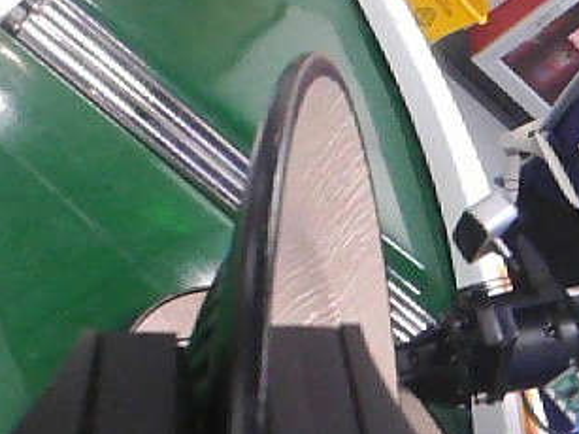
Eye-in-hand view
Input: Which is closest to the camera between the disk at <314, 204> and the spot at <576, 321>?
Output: The disk at <314, 204>.
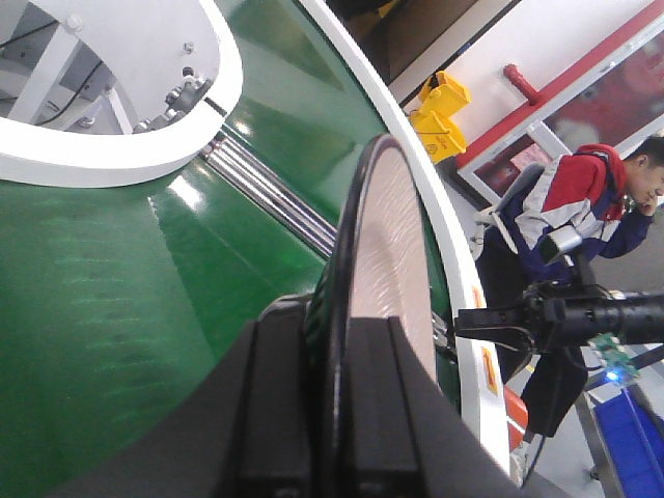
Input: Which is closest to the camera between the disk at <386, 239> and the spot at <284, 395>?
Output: The spot at <284, 395>.
